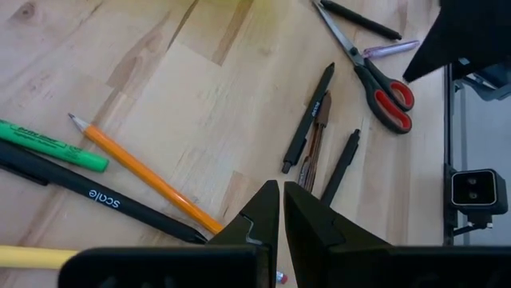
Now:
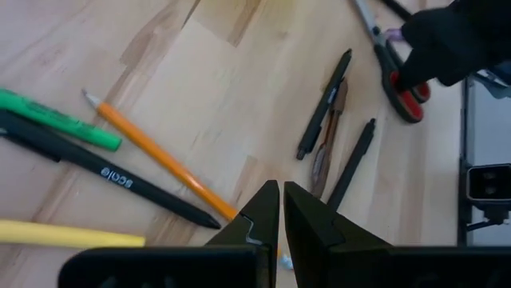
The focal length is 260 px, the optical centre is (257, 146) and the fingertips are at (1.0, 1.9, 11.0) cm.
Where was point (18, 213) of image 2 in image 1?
[5, 238]
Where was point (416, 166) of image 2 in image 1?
[401, 174]
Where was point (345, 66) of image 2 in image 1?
[328, 79]
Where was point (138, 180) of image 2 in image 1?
[125, 200]
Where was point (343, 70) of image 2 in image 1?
[326, 83]
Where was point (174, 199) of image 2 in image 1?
[161, 217]
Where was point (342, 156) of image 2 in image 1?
[328, 167]
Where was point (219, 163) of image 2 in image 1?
[205, 180]
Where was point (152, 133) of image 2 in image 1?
[138, 153]
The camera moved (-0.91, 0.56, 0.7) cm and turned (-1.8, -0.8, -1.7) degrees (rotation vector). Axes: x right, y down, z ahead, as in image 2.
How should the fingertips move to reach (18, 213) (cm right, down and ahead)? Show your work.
Same point in image 1: (5, 238)
Lens distortion: small
Corrected for the turn = (5, 238) rotated by (1.8, 0.8, 1.7) degrees = (12, 221)
Shift in y = 221 − 213 = 8 px, too small to triangulate
Depth ≈ 13.4 cm
Right of the camera ≈ -12.5 cm
Down from the camera ≈ 3.5 cm
Offset = (right, down, depth) − fingertips = (-12.5, 3.5, 13.4) − (1.0, 1.9, 11.0) = (-13.5, 1.6, 2.4) cm
Between the fingers? no
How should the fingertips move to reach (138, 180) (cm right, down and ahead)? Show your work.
Same point in image 1: (125, 200)
Lens distortion: small
Corrected for the turn = (125, 200) rotated by (1.8, 0.8, 1.7) degrees = (129, 187)
Shift in x = 129 − 138 = -9 px, too small to triangulate
Depth ≈ 15.5 cm
Right of the camera = (x − centre x) × depth ÷ focal length = (138 − 257) × 15.5 ÷ 260 = -7.1 cm
Down from the camera = (y − centre y) × depth ÷ focal length = (180 − 146) × 15.5 ÷ 260 = 2.0 cm
Offset = (right, down, depth) − fingertips = (-7.1, 2.0, 15.5) − (1.0, 1.9, 11.0) = (-8.1, 0.1, 4.5) cm
Between the fingers? no
